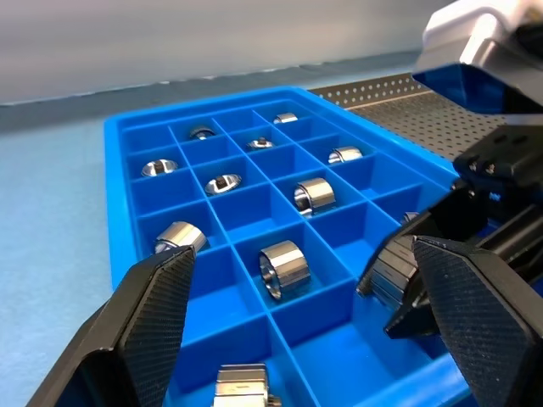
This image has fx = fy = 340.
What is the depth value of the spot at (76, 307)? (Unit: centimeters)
Roughly 22.6 centimetres.
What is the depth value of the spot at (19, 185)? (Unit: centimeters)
Roughly 34.4 centimetres.
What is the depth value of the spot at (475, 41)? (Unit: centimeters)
Roughly 11.3 centimetres.
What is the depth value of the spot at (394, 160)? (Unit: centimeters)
Roughly 27.1 centimetres.
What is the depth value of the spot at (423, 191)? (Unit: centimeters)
Roughly 24.8 centimetres.
